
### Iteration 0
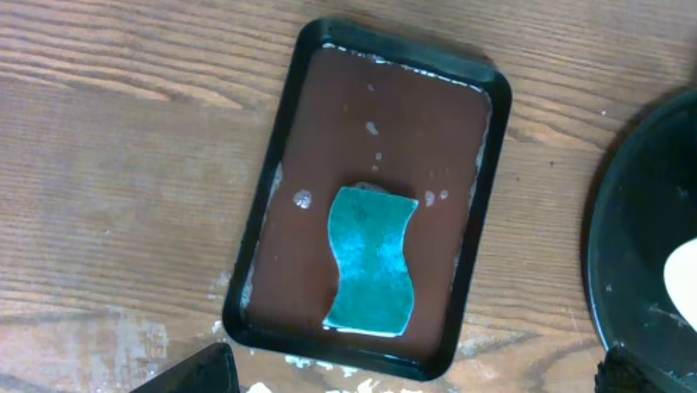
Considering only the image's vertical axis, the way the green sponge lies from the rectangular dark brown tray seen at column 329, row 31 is down.

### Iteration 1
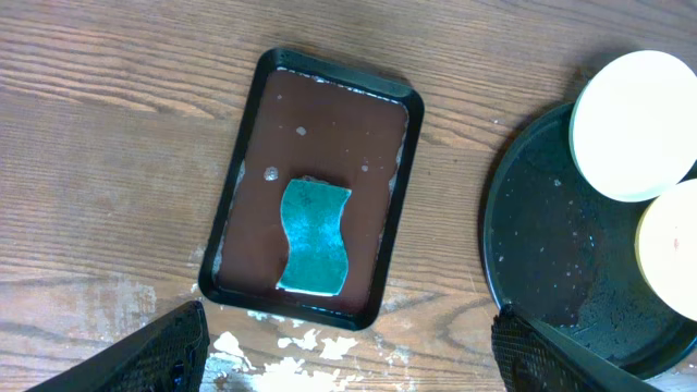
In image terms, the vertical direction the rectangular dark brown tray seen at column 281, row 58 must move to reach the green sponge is down.
